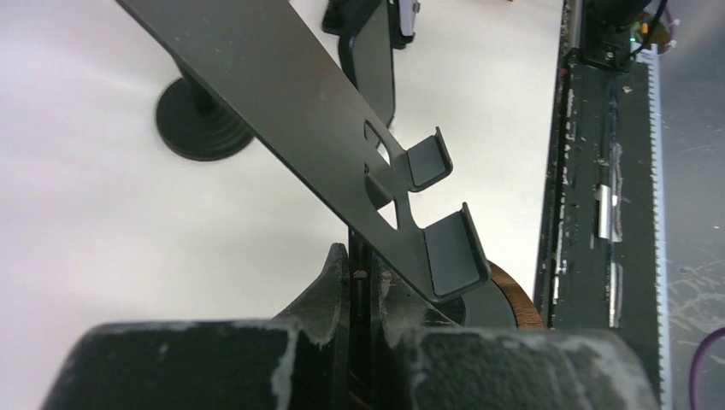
Query: Which one is closer up, the point at (190, 245) or the point at (345, 51)?
Result: point at (345, 51)
Query: Which one is closer up, the point at (688, 332) or the point at (310, 306)?
Result: point at (310, 306)
Query: Which one is closer up, the point at (557, 79) or the point at (244, 150)?
Result: point at (244, 150)
Query: Say whether the point at (72, 303) is located less than 70 cm from the camera that shot this.
Result: Yes
Query: Find the distance between the point at (190, 245) and the point at (244, 150). (Unit: cm) A rough figure will do.
Result: 12
